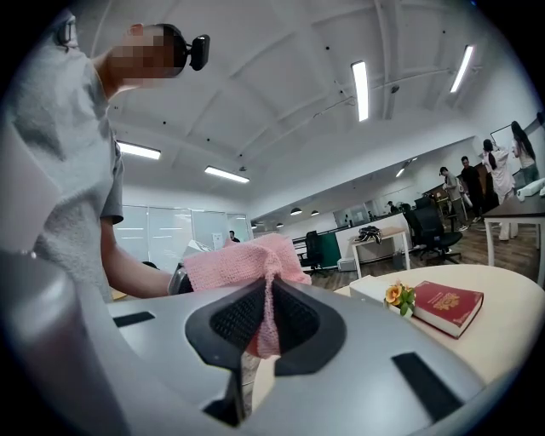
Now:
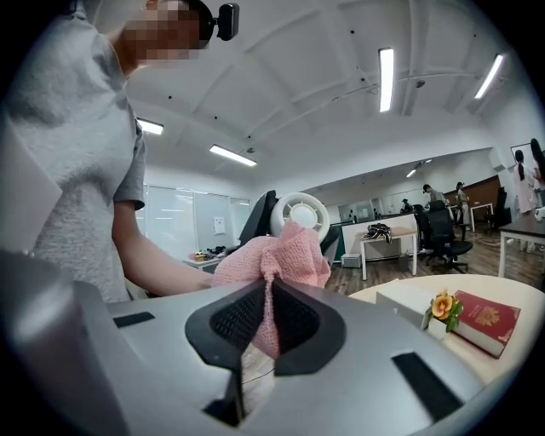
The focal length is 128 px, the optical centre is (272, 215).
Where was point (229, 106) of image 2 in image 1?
[220, 129]
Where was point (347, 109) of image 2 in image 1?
[330, 121]
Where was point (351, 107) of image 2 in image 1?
[333, 119]
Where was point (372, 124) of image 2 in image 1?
[355, 132]
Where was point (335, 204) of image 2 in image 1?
[330, 211]
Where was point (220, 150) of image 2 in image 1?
[214, 170]
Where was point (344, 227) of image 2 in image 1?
[337, 233]
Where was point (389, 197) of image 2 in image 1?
[382, 199]
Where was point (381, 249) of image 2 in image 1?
[375, 250]
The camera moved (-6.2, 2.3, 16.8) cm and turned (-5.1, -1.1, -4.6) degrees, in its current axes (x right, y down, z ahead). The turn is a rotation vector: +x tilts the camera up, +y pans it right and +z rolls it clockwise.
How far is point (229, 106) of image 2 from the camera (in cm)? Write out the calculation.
Same point in image 1: (220, 129)
Lens distortion: too large to triangulate
Depth by eye ~ 217.9 cm
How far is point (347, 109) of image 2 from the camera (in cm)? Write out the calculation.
Same point in image 1: (330, 121)
Lens distortion: too large to triangulate
Depth by eye ~ 229.0 cm
